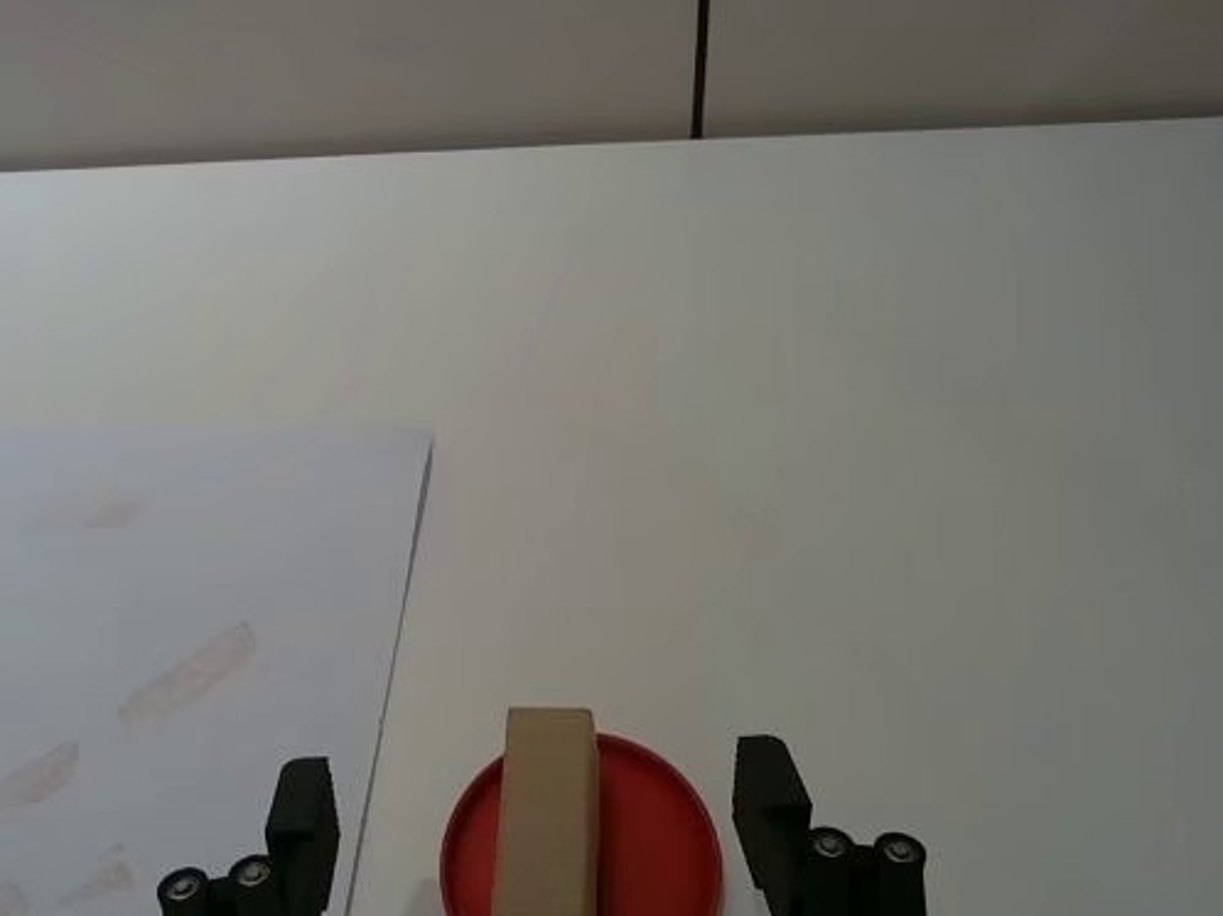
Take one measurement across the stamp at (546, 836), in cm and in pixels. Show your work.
Physical size ≈ 2.0 cm
Opposite edges: (498, 835), (599, 838)
Size in the image = √((599 − 498)² + (838 − 835)²) = 101 px
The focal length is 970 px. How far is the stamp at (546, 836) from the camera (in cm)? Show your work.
Depth = focal length × physical size ÷ size in the image = 970 × 2.0 ÷ 101 = 19.2 cm
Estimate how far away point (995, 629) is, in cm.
26.6
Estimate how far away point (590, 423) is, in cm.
32.3
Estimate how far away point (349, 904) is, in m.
0.233
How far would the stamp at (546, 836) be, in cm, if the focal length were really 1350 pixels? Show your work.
Depth = focal length × physical size ÷ size in the image = 1350 × 2.0 ÷ 101 = 26.7 cm
